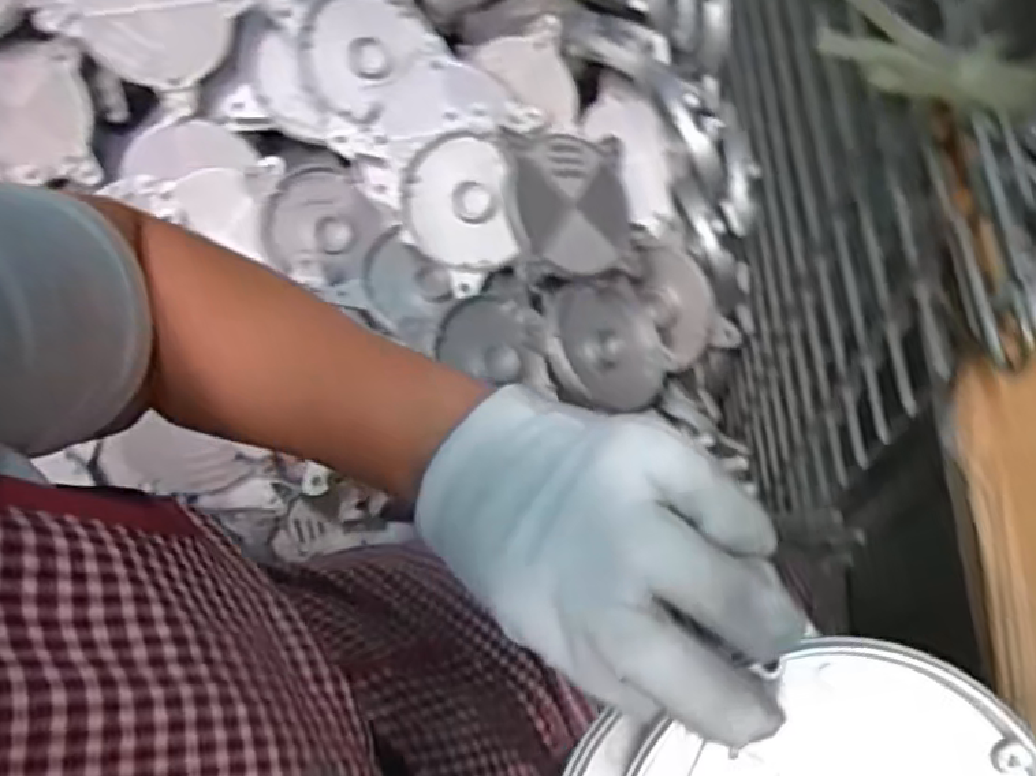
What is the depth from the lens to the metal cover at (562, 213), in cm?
87.7
